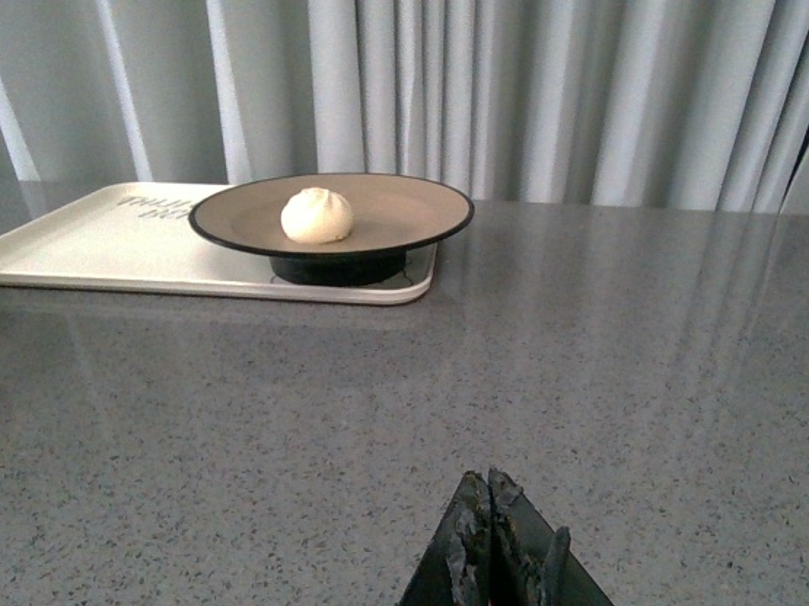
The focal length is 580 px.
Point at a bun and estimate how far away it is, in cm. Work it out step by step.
Location: (317, 214)
Edges: (280, 216), (353, 216)
Apparent size = 353 − 280 = 73 px
Actual size ≈ 6.0 cm
Distance from the camera = focal length × actual size ÷ apparent size = 580 × 6.0 ÷ 73 = 47.7 cm
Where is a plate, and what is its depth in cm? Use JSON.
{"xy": [395, 204], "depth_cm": 54.2}
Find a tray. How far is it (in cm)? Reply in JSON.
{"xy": [75, 241], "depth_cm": 54.9}
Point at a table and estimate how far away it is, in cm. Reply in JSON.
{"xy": [658, 437], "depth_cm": 30.1}
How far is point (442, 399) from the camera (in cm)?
32.9
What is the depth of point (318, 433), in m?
0.30
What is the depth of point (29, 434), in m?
0.30
